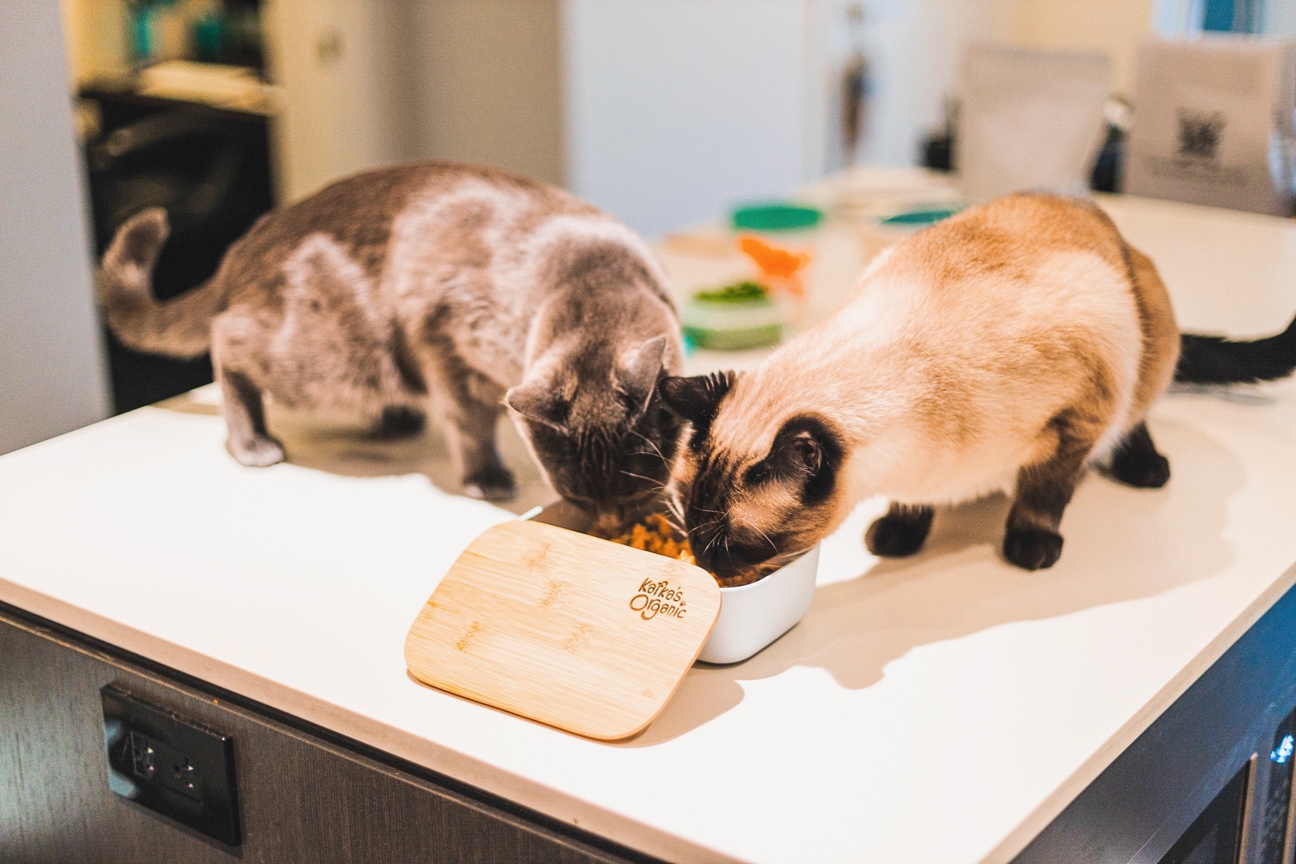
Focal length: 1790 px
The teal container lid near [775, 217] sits 1804 millimetres from the camera.
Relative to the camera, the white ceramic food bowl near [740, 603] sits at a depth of 986 millimetres.
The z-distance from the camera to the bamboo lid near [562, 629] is 975 millimetres.
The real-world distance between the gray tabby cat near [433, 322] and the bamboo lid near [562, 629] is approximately 325 millimetres.
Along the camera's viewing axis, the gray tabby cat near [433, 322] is 1225 millimetres out.
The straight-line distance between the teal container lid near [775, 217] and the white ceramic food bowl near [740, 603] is 878 millimetres.
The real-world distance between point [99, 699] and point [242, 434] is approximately 250 millimetres.
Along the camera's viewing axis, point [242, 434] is 1255 millimetres out.
